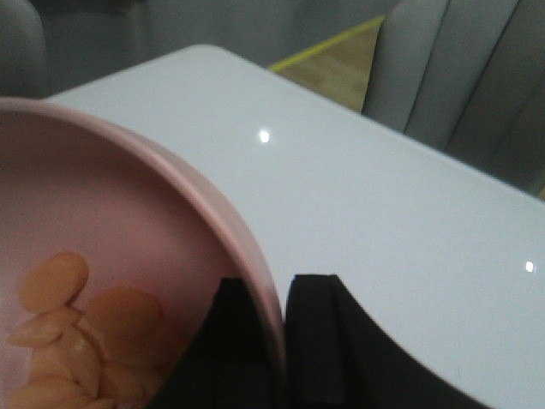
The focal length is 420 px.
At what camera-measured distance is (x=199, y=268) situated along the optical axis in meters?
0.14

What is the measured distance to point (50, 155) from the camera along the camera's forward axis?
121 millimetres

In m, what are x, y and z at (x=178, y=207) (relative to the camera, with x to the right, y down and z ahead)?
(-0.028, 0.001, 0.127)

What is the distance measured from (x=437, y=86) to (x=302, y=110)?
1.681 feet

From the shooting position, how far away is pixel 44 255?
14.8cm

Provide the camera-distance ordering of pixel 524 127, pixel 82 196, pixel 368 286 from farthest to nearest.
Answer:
pixel 524 127, pixel 368 286, pixel 82 196

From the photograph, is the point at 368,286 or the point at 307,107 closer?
the point at 368,286

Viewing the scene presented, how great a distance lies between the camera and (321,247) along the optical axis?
0.46 m

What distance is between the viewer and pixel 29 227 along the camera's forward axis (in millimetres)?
141

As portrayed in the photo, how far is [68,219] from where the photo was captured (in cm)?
14.2

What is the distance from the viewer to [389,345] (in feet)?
0.28

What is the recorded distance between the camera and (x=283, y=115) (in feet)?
2.16

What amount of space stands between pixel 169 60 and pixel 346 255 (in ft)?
1.68

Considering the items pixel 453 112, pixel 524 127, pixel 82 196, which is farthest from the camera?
pixel 453 112

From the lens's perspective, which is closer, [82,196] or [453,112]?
[82,196]

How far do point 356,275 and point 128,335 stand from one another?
1.055 ft

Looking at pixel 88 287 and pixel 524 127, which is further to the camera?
pixel 524 127

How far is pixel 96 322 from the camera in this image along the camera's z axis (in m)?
0.15

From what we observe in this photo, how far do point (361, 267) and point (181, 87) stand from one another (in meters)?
0.43

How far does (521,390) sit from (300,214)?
0.870 ft

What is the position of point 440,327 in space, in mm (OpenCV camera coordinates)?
(158, 115, 402)

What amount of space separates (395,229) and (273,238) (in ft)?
0.48

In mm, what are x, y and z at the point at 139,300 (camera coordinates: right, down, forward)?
(-47, 34, 150)
